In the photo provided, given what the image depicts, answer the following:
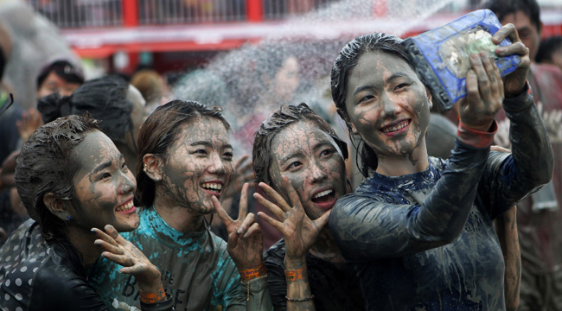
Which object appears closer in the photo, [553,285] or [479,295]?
[479,295]

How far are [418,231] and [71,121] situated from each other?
1.52 m

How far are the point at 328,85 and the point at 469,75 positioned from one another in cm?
327

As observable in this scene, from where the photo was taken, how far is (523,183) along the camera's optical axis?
2373mm

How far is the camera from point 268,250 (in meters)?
2.97

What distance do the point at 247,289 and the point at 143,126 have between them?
0.96 meters

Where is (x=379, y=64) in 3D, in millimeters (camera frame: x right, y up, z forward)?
(364, 339, 2523)

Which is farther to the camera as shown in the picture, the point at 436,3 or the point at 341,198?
the point at 436,3

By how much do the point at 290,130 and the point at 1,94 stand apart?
6.08 m

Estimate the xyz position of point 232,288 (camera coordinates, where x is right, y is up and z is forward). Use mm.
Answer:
(-210, -574, 2920)

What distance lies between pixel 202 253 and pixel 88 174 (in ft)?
1.96

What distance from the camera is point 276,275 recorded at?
2844 mm

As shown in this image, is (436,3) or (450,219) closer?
(450,219)

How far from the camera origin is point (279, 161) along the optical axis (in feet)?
9.36

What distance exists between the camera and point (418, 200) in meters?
2.46

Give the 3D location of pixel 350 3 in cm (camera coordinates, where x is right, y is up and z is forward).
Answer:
(58, 127, 564)

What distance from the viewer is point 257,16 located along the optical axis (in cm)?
1407

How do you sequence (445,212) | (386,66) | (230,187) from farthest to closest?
(230,187), (386,66), (445,212)

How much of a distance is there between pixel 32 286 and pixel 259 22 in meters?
11.9

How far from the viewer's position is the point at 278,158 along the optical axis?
2.86m

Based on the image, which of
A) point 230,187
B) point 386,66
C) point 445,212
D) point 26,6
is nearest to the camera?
point 445,212

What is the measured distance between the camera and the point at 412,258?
2.37 meters

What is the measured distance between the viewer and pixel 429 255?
2.36 metres
